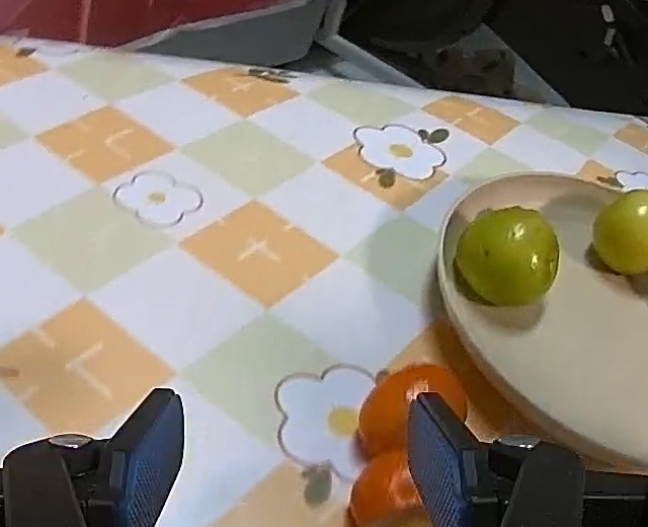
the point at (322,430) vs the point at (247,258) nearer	point at (322,430)
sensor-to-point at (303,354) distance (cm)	32.1
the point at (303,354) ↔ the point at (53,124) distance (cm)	19.6
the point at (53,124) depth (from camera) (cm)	39.6
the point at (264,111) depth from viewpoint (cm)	45.4
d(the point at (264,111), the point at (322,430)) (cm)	22.7
